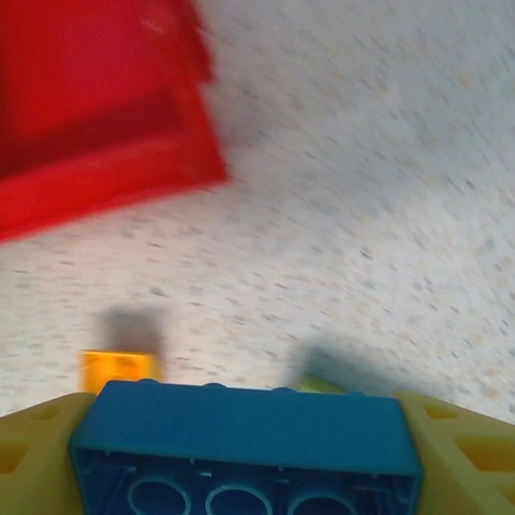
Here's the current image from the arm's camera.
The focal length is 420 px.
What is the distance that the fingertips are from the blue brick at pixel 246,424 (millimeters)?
21 millimetres
